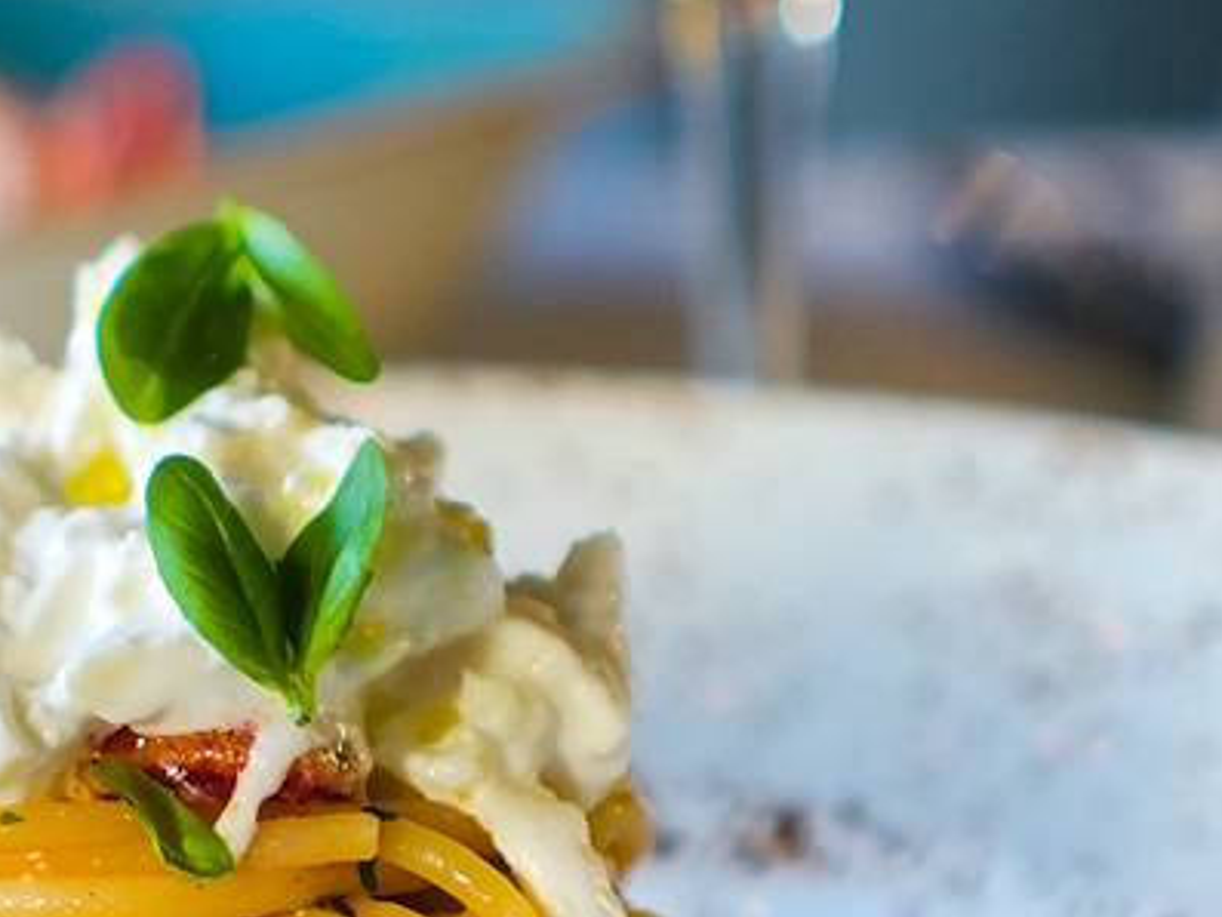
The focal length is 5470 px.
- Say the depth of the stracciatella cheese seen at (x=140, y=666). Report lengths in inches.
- 13.1 in
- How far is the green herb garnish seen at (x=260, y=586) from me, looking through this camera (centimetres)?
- 32.9 cm
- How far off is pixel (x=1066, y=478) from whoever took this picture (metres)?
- 0.421 m
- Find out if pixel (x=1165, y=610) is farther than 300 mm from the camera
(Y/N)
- Y
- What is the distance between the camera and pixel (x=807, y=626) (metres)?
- 0.421 m
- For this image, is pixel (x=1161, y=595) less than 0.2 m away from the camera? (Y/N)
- N
